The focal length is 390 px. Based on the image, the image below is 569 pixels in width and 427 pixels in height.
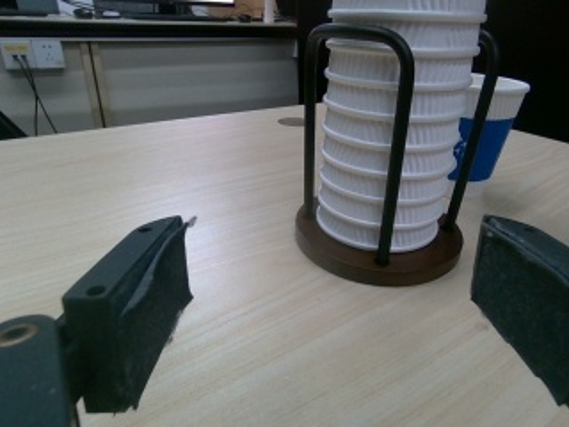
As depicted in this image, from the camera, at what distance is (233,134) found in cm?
46.3

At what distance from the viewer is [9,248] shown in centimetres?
23.7

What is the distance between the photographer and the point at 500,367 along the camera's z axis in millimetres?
164

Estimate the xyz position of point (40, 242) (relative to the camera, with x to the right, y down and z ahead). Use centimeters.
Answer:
(-15.3, 1.8, 24.3)

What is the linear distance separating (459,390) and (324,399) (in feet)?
0.18

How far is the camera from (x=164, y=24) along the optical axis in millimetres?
1365

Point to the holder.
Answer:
[377, 244]

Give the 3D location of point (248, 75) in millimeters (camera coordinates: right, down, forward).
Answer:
(-165, -627, 1757)

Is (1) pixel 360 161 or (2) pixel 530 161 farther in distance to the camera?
(2) pixel 530 161

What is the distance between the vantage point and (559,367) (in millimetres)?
69

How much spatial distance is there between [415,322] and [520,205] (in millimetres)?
188

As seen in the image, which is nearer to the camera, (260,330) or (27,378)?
(27,378)

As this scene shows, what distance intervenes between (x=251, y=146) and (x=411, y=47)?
0.27 metres

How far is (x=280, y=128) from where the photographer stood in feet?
1.61

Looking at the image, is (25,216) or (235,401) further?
(25,216)

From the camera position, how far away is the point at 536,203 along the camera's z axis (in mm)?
314

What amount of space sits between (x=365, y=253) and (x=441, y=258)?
4.4 centimetres

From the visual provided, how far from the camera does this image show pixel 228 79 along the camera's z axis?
1.71 meters
